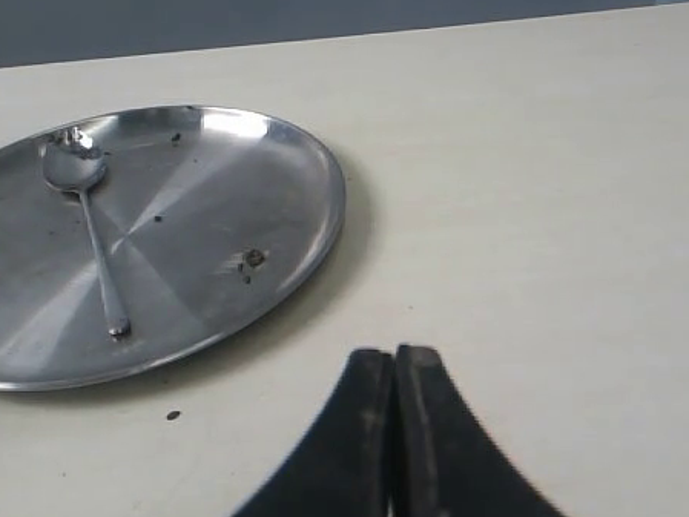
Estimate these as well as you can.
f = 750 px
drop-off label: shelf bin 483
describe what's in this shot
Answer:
A round metal plate with a spoon and some dark crumbs on it sits on a pale tabletop, with dark gripper fingers at the bottom edge.
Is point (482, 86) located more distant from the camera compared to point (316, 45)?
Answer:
No
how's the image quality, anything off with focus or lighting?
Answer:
It's evenly lit but a bit soft, with a bright reflection on the shiny metal and blurry gripper fingers up close.
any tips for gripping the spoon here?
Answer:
Close the jaws across the narrow handle and lift slowly, since smooth metal can slip.
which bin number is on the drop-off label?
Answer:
bin 483
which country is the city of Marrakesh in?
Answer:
Marrakesh is in Morocco.
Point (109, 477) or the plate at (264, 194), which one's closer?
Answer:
Point (109, 477)
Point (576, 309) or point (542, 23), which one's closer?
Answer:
Point (576, 309)
